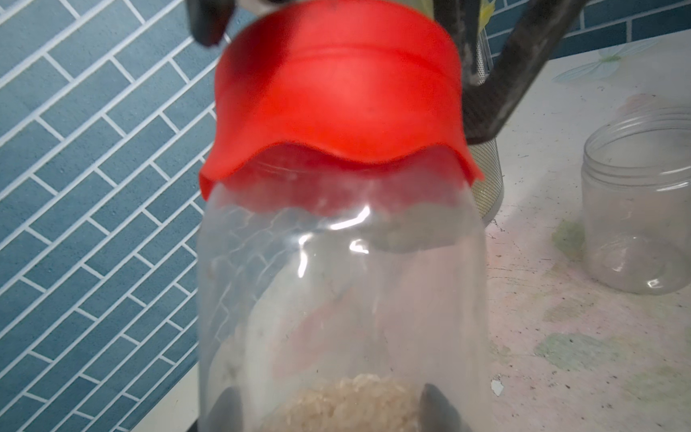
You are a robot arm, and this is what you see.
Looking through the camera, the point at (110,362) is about 16.2 in away.
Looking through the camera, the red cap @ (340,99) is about 2.3 in away.
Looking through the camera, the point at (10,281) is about 12.9 in away.
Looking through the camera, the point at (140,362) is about 17.2 in away.
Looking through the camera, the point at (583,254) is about 10.2 in away.
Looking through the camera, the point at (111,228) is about 15.2 in away.
